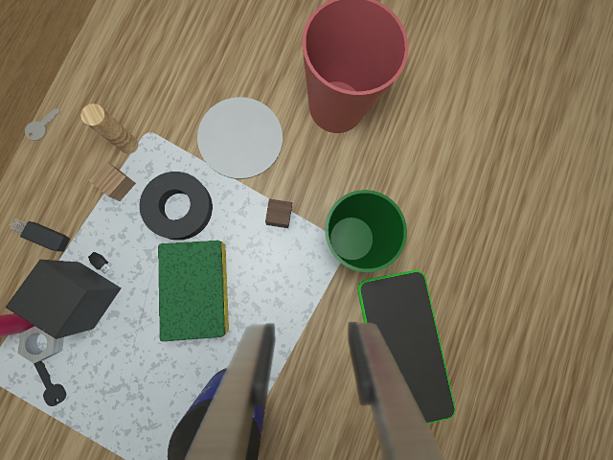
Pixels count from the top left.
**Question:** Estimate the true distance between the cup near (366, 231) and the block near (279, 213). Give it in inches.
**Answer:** 3.9 in

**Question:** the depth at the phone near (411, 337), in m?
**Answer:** 0.382 m

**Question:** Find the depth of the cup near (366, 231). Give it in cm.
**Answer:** 39.8 cm

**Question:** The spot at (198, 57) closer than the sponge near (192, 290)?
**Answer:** no

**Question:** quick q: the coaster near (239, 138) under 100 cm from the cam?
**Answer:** yes

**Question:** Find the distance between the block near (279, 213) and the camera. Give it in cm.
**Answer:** 37.4 cm

